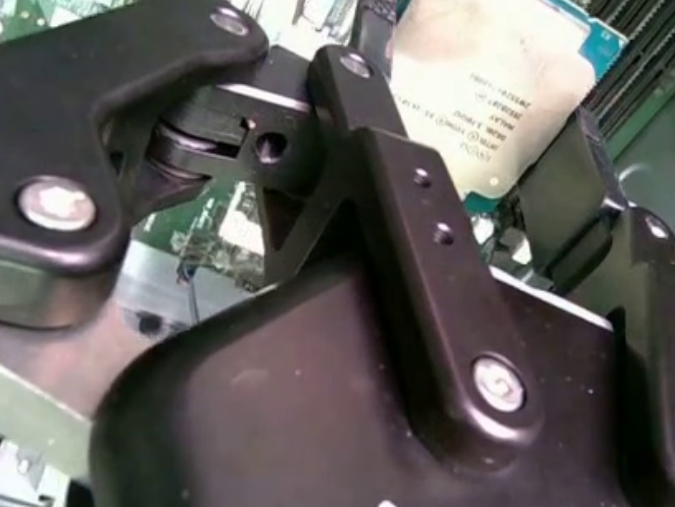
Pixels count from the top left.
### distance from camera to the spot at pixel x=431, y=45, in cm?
12.7 cm.

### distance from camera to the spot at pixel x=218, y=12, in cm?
10.1 cm.

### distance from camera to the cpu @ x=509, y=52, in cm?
12.8 cm.

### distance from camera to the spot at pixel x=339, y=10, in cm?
20.8 cm.

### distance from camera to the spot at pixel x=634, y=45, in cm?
20.8 cm.

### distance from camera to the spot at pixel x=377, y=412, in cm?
6.1 cm.

